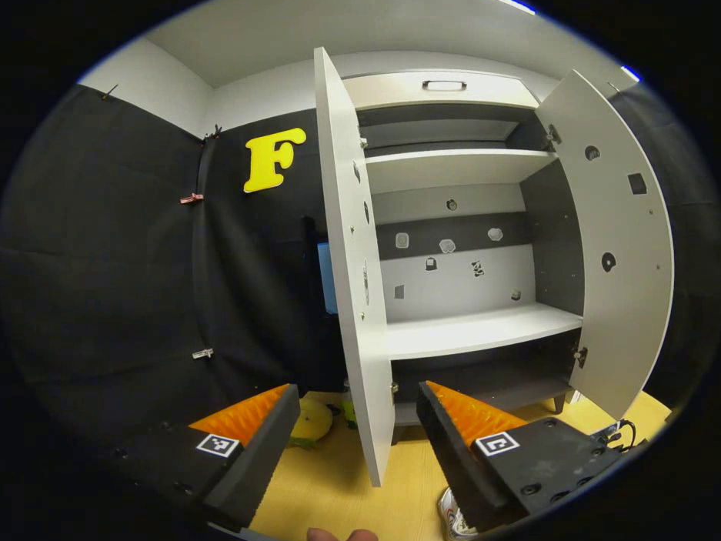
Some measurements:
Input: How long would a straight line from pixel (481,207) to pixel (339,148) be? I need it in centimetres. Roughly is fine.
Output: around 60 centimetres
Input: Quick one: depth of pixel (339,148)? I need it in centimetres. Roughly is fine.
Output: around 24 centimetres
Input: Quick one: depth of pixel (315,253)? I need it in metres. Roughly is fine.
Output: around 0.91 metres
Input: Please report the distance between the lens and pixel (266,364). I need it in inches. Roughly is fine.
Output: around 36 inches
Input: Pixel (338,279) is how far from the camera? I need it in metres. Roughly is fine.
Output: around 0.22 metres
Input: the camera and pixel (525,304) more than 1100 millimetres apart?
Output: no
